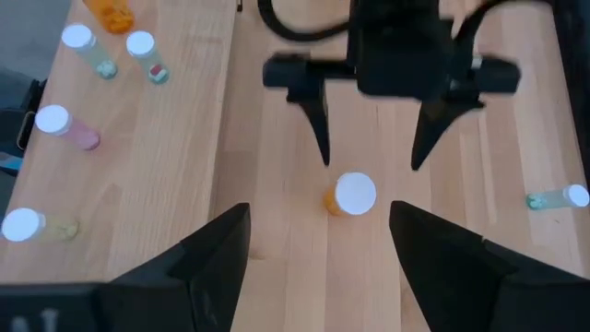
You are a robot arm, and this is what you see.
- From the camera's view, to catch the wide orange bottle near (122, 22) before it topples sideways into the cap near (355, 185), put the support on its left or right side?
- right
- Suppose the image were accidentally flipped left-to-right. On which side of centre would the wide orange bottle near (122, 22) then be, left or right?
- right
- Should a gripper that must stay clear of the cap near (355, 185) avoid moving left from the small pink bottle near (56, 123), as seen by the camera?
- no
